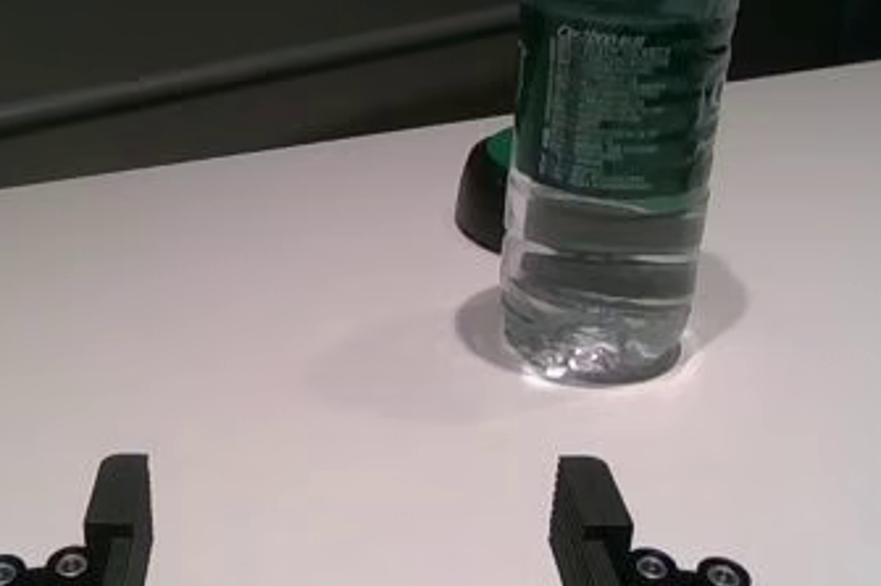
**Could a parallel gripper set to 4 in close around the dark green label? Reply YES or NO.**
YES

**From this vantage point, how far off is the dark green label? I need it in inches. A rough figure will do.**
Roughly 11 in

